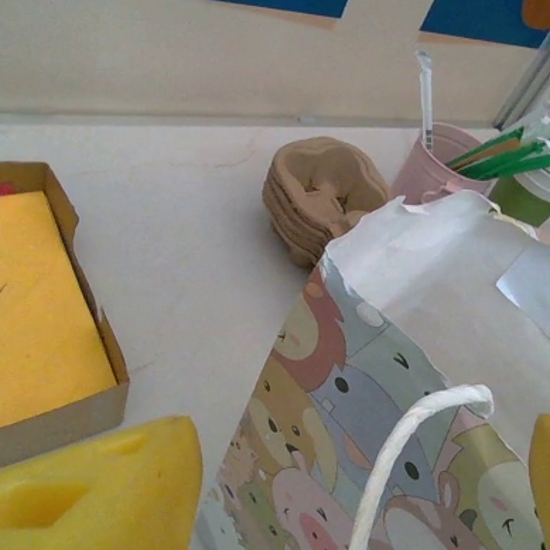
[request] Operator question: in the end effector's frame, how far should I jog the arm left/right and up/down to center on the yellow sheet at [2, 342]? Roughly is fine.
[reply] left: 235 mm, then down: 147 mm
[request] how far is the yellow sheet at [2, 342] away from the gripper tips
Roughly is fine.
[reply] 357 mm
